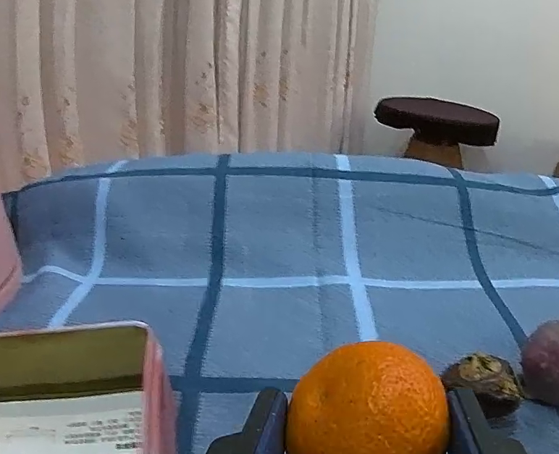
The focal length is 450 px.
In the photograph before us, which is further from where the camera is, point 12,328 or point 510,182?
point 510,182

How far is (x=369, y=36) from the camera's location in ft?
7.640

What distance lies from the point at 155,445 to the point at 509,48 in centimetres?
257.7

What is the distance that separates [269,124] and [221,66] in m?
0.403

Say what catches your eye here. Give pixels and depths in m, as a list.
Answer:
- blue checked cloth (284, 249): 0.347 m
- dark round stool (436, 124): 1.923 m

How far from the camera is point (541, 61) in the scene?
6.681ft

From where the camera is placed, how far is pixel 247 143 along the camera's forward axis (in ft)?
5.563

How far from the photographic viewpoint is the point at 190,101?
135.0 cm

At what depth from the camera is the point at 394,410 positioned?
0.316 feet

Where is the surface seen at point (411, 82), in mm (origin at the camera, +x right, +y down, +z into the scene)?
(728, -850, 2408)

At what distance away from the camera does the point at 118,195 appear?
0.366 m

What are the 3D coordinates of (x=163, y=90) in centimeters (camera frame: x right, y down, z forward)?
(-36.6, -42.2, 130.0)

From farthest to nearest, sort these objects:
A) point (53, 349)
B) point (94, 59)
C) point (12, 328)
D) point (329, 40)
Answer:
point (329, 40) → point (94, 59) → point (12, 328) → point (53, 349)

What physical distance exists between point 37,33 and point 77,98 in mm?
250

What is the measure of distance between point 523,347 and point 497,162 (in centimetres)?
245.3

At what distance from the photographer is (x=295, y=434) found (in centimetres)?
10.4

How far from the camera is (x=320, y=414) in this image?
10.1cm

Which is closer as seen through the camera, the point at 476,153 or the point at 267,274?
the point at 267,274
